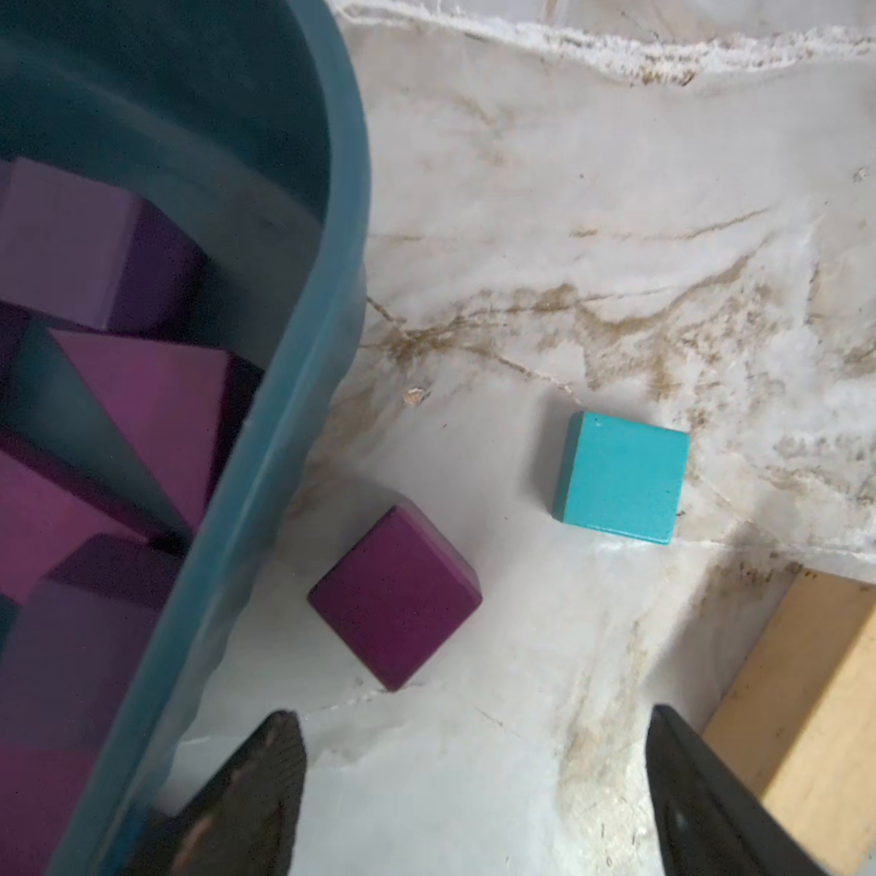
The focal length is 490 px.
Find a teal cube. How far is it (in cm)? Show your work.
Pixel: (620, 479)
Edge pixels: (561, 464), (681, 490)
Span in the image = sqrt((681 - 561)^2 + (490 - 464)^2) = 123 px
Physical span ≈ 3.2 cm
Distance from the camera = focal length * physical span / span in the image = 490 * 3.2 / 123 = 12.7 cm
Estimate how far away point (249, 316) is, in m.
0.136
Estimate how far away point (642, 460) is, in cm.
12.8
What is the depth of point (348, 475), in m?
0.137
